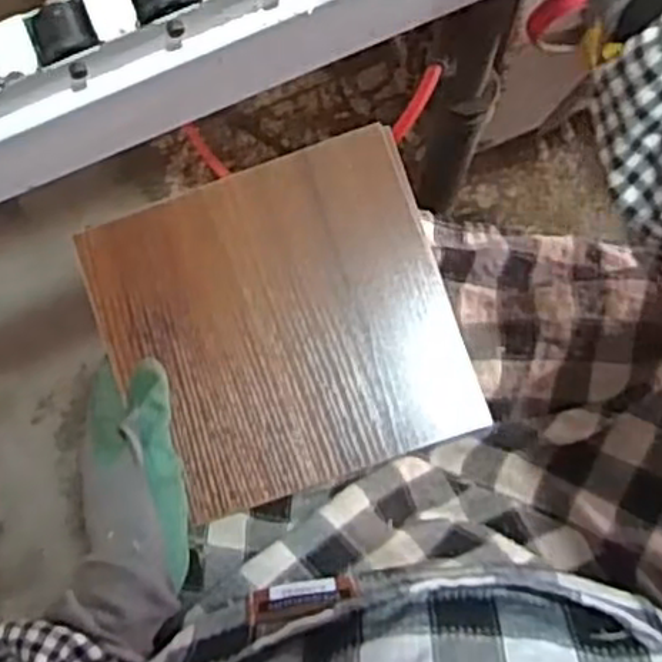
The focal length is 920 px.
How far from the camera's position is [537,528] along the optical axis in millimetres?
565

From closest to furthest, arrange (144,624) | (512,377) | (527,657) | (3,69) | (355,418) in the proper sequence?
(527,657)
(3,69)
(144,624)
(355,418)
(512,377)

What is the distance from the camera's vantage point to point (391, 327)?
524 mm

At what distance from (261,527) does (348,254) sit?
164mm

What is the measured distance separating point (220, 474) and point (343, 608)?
0.216 meters

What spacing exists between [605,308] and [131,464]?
308 mm

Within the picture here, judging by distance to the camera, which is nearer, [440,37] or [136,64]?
[136,64]

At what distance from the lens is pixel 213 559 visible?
0.526 m

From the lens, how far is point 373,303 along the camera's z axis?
525 mm

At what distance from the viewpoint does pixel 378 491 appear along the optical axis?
540 mm

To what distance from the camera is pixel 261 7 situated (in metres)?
0.439

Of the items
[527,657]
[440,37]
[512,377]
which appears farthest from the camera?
[440,37]

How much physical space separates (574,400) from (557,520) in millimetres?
77

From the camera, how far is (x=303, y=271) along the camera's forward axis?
530 millimetres

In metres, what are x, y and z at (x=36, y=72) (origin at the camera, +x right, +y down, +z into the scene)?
(-0.136, -0.120, 0.418)

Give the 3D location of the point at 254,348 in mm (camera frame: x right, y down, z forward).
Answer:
(-44, 10, 527)

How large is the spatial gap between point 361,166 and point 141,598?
10.48 inches

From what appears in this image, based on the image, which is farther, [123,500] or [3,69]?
[123,500]

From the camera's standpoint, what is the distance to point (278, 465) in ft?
1.700

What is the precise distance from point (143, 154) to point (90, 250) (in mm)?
859

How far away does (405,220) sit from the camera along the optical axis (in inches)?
20.78

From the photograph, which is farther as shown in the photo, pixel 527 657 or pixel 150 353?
pixel 150 353

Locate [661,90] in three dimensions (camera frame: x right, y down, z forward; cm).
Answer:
(12.0, -8.8, 34.4)
